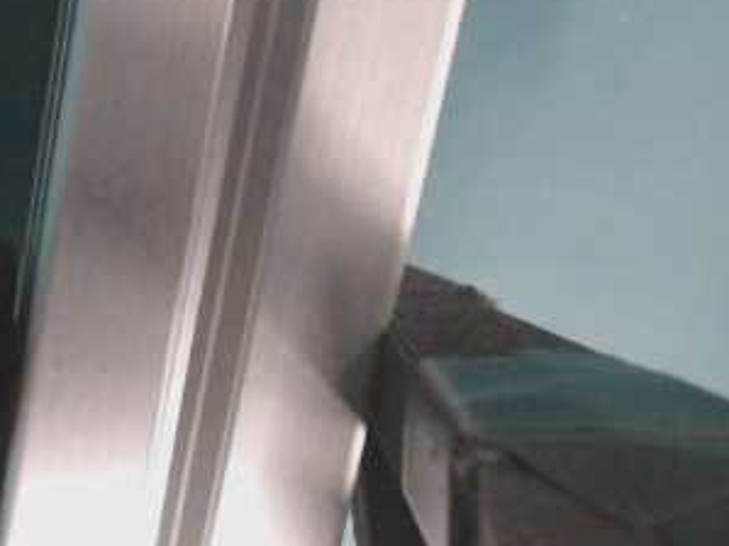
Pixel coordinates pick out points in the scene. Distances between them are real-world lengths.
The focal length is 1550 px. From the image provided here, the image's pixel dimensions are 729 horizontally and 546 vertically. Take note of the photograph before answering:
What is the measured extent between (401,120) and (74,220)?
0.03 metres

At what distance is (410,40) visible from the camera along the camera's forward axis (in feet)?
0.39

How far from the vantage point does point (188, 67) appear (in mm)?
116

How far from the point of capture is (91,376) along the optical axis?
0.402ft

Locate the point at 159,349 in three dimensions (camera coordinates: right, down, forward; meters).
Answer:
(-0.016, 0.006, 0.124)

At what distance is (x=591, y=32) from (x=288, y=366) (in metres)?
0.06

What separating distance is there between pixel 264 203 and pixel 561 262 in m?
0.06

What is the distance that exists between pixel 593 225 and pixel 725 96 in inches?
0.78

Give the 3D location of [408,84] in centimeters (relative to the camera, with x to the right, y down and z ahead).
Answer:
(0.3, -1.5, 12.1)

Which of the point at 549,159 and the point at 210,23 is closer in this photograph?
the point at 210,23

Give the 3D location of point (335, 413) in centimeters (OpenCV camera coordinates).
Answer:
(-0.2, 1.2, 12.9)

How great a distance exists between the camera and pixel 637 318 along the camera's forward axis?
182 mm

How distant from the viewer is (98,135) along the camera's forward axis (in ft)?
0.38

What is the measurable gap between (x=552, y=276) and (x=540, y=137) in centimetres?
1.8

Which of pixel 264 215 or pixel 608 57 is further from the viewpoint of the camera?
pixel 608 57

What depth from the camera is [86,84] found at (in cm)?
11.5

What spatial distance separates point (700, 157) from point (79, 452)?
8.3 cm

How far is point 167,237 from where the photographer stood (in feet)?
0.40

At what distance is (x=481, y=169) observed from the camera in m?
0.17

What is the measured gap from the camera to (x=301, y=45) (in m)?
0.12
